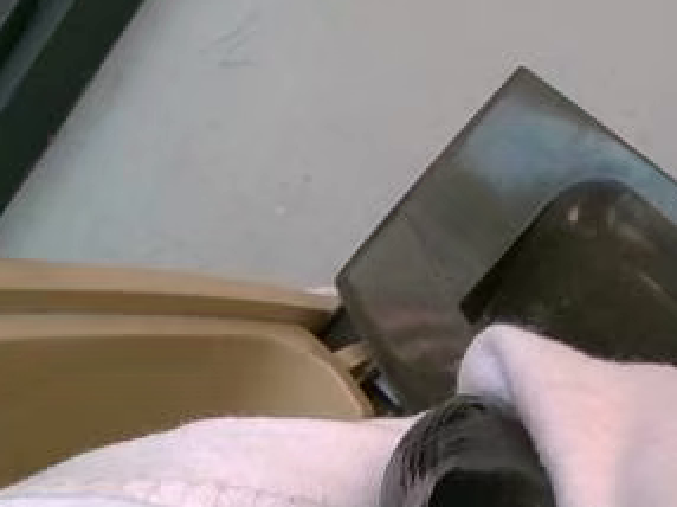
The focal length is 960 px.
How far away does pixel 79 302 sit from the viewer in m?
0.336

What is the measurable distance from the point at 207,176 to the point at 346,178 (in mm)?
104

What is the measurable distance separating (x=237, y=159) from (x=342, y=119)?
0.261ft

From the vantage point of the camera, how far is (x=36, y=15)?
0.709 m

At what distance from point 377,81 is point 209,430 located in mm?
533

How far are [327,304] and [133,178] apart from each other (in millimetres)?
288

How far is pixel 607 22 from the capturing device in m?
0.565

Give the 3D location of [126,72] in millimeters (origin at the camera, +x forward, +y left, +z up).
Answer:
(714, 142, 123)

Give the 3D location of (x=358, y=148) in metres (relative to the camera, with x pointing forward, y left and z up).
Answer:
(0.630, -0.015, 0.067)

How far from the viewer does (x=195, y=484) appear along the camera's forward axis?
0.344 ft

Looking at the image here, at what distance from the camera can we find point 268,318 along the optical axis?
426mm

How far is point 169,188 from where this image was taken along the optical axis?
2.274 feet

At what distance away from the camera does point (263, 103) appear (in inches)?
26.11

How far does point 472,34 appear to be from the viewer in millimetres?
602

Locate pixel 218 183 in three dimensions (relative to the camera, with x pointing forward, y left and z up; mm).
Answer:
(675, 77, 45)

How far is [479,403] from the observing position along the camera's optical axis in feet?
0.268

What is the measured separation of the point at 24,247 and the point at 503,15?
0.388 meters

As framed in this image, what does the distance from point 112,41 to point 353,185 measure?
23.2 centimetres
